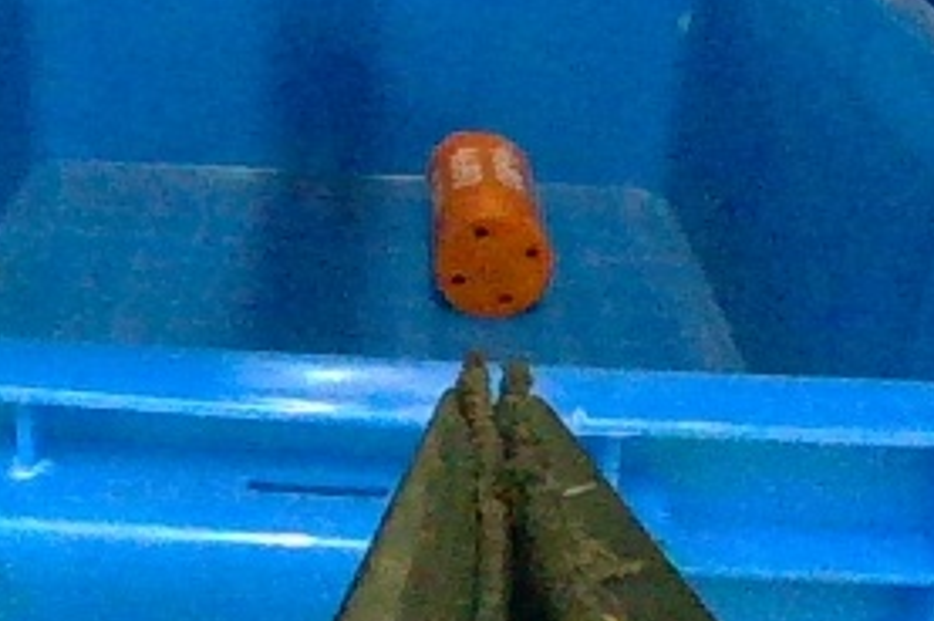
Judging from the image, the orange cap near (490,248) is about 0.073 meters long.
The breadth of the orange cap near (490,248) is about 0.038 meters.
